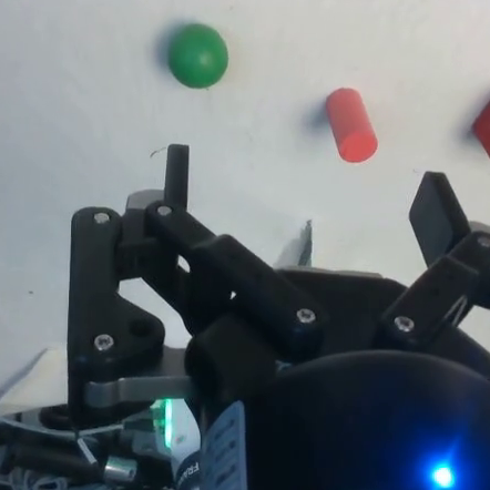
Tell me how wide the cylinder at 356,141 is.
0.03 m
